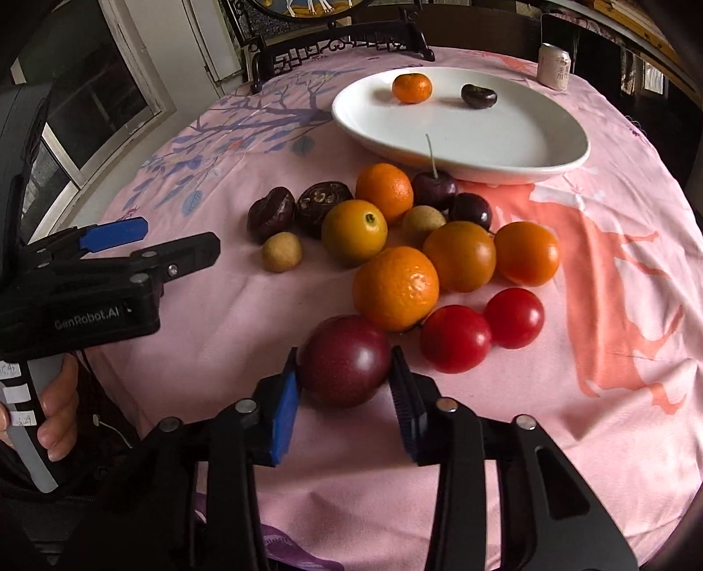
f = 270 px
### What's the actual width across the plum? [mm] Return JSON.
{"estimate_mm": 34}

### Find the depth of the plate. [mm] Return JSON.
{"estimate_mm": 176}

